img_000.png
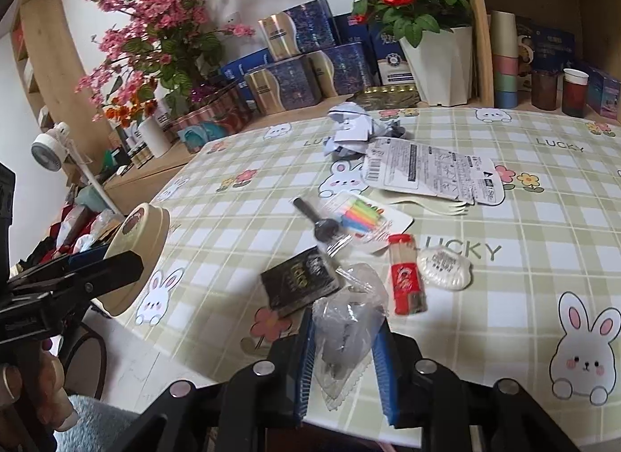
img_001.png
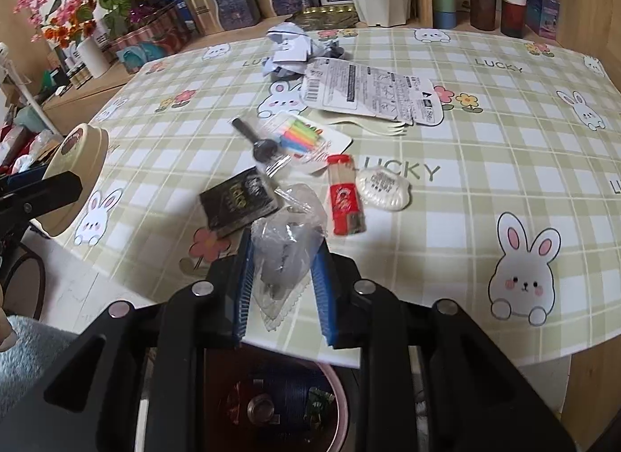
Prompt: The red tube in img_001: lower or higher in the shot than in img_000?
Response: higher

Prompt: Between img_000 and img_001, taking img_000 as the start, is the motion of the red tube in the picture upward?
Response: yes

